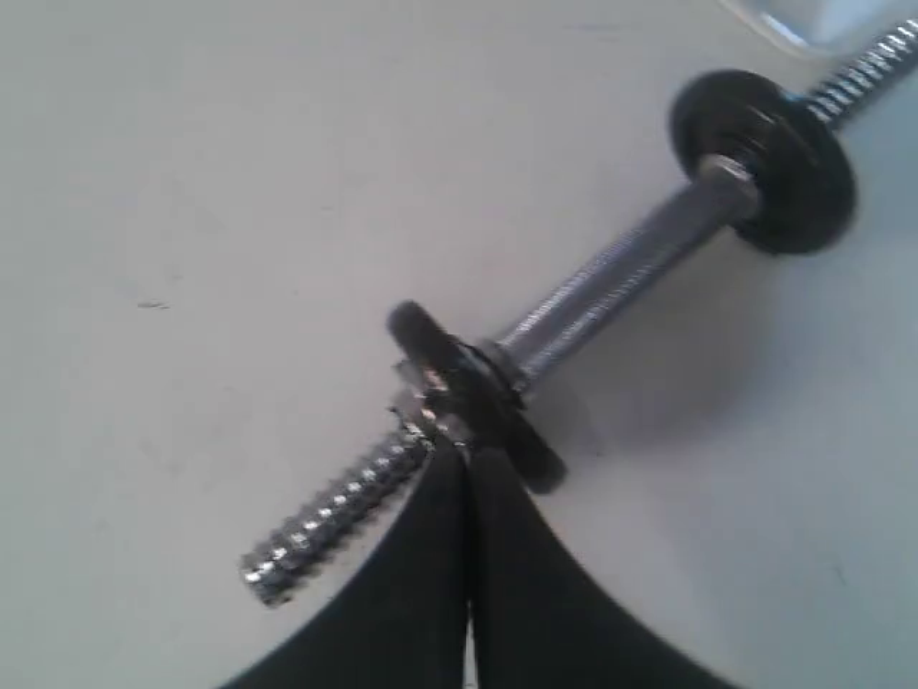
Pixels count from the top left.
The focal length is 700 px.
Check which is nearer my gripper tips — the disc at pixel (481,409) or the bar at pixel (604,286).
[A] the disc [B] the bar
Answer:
[A] the disc
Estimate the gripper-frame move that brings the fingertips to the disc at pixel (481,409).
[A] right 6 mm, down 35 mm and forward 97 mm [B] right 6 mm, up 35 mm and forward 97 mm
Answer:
[A] right 6 mm, down 35 mm and forward 97 mm
